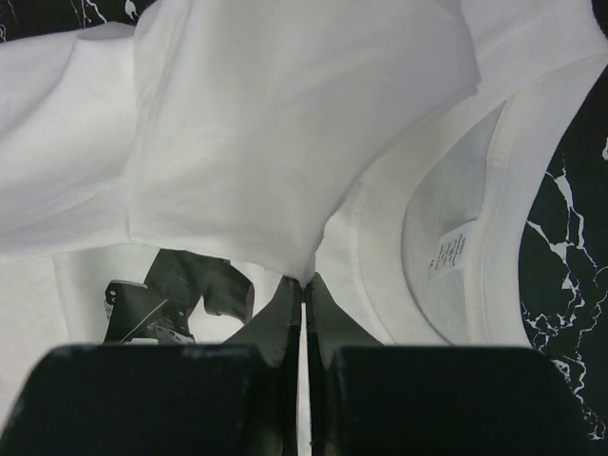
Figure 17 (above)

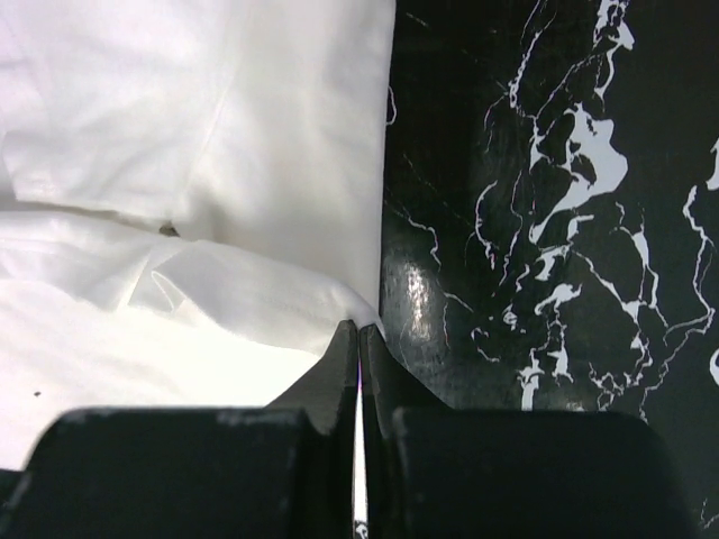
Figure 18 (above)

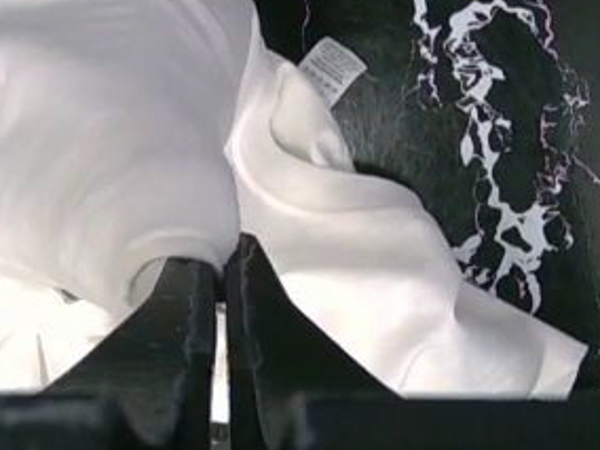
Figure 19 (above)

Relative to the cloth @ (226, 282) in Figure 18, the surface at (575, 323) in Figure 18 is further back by 0.03 m.
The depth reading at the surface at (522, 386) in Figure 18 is 0.23 m.
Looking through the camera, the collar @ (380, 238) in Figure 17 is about 0.21 m away.
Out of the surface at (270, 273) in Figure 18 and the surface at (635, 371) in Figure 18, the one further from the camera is the surface at (635, 371) in Figure 18.
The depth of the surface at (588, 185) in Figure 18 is 0.19 m.
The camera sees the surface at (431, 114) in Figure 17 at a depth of 0.17 m.
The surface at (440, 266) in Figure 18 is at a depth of 0.21 m.
